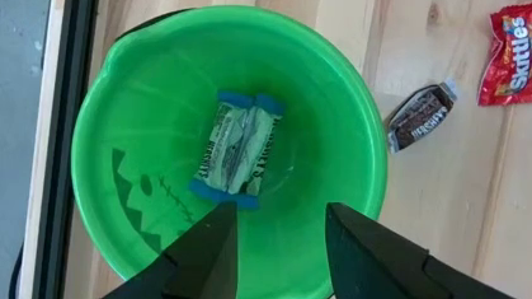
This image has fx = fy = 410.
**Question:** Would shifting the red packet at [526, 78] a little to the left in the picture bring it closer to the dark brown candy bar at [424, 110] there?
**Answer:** yes

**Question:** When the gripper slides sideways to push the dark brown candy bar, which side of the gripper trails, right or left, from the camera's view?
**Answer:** left

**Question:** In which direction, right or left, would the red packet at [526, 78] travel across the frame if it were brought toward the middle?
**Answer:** left

